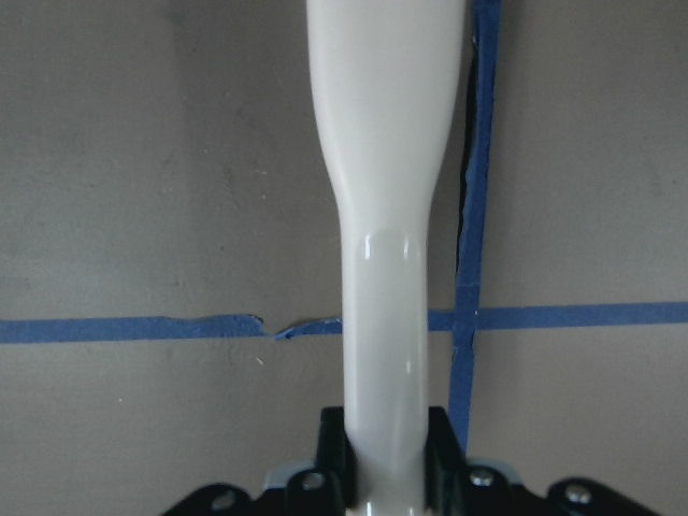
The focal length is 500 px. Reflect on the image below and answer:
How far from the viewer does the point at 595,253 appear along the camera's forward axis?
0.201m

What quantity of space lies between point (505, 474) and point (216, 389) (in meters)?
0.133

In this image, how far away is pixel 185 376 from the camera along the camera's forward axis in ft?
0.681

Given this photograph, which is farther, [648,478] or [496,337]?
[648,478]

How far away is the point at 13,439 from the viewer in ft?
0.695

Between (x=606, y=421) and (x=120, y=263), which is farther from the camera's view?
(x=606, y=421)

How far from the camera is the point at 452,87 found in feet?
0.423

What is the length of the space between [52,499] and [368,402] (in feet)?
0.589

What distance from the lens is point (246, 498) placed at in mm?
106

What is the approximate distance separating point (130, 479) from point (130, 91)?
166mm

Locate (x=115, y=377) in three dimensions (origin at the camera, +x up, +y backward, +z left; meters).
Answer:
(-0.051, -0.206, 0.097)

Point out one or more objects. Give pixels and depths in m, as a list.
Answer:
- handle (387, 215): 0.127 m

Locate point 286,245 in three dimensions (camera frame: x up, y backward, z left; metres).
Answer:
(0.004, -0.193, 0.025)

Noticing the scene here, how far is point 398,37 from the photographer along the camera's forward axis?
0.395 feet

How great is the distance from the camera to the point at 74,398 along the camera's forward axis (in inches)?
8.18

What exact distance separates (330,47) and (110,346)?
151 mm

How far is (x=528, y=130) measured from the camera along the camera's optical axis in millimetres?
185

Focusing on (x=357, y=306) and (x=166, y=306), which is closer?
(x=357, y=306)
